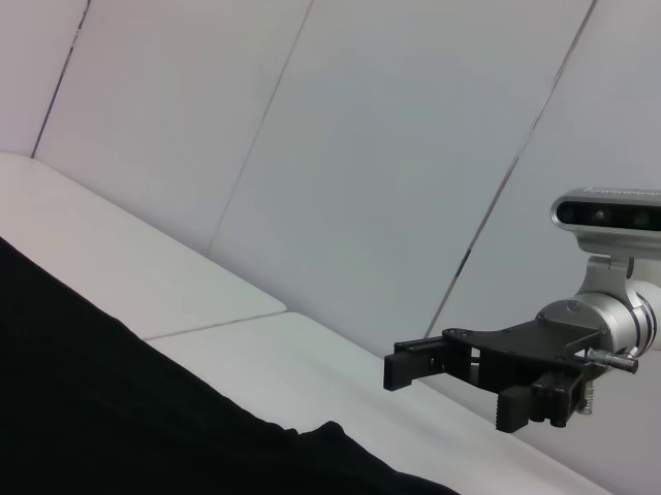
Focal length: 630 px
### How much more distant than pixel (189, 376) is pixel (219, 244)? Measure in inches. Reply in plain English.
18.1 inches behind.

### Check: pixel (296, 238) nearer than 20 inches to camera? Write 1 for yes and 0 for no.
0

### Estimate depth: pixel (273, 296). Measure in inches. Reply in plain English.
40.0 inches, roughly.

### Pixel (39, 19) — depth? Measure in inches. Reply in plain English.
Roughly 41.2 inches from the viewpoint.

